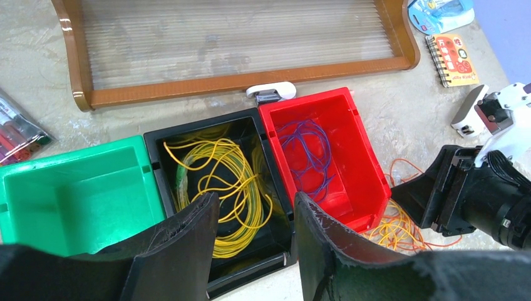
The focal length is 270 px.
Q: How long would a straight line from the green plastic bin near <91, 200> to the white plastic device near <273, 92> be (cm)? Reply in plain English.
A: Somewhere around 25.8 cm.
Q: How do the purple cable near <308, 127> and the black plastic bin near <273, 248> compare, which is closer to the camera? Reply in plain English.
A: The black plastic bin sits closer.
